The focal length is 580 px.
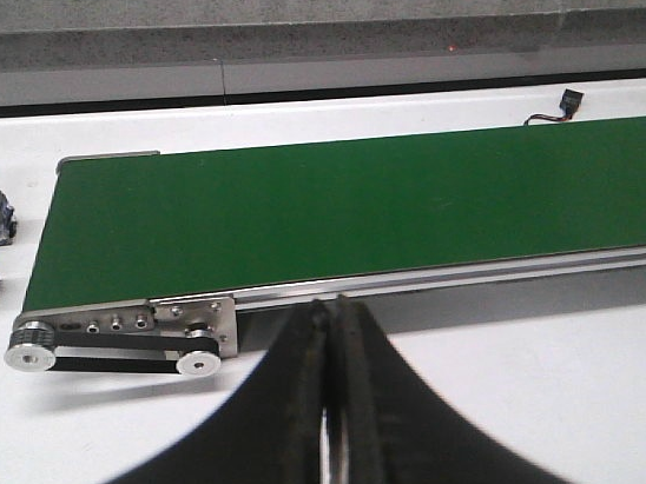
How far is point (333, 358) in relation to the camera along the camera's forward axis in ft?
0.340

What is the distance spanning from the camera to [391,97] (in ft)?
2.172

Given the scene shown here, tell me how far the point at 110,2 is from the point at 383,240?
16.05 inches

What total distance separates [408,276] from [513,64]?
0.397m

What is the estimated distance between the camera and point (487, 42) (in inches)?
24.79

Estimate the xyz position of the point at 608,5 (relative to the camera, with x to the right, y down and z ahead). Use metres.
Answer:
(0.315, -0.261, 0.625)

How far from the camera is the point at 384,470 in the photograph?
6.3cm

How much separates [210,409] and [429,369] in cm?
15.4

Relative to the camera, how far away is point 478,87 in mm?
683

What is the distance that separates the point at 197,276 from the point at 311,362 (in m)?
0.299

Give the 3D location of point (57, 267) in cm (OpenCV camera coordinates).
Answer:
(-17.2, 1.7, 38.1)

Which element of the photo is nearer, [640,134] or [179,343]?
[179,343]

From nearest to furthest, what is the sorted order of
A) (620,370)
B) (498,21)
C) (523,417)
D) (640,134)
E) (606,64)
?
(523,417) → (620,370) → (640,134) → (498,21) → (606,64)

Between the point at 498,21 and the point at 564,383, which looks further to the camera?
the point at 498,21

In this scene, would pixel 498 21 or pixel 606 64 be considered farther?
pixel 606 64

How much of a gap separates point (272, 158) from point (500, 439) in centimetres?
26.2

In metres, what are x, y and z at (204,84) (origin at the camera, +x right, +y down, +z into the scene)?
(-0.129, -0.172, 0.624)

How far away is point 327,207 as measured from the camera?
0.428m

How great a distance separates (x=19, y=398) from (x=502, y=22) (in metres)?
0.565

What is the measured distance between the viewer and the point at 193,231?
0.408 meters

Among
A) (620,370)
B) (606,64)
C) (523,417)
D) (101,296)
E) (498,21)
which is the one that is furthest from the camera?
(606,64)

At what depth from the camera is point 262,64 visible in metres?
0.615

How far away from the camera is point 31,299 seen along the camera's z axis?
362mm
